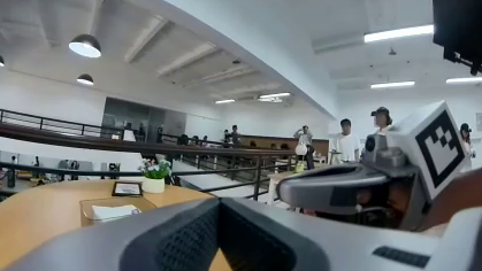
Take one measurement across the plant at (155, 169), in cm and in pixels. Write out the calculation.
Real span ≈ 16.0 cm
Endpoints: (140, 169), (170, 169)
Apparent span = 170 − 140 = 30 px
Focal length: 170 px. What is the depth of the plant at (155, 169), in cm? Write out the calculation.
Depth = focal length × real span ÷ apparent span = 170 × 16.0 ÷ 30 = 90.7 cm
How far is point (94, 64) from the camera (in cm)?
490.2
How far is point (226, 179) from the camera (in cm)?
393.3
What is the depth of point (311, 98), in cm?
328.2
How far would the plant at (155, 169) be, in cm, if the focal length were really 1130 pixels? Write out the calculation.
Depth = focal length × real span ÷ apparent span = 1130 × 16.0 ÷ 30 = 602.7 cm
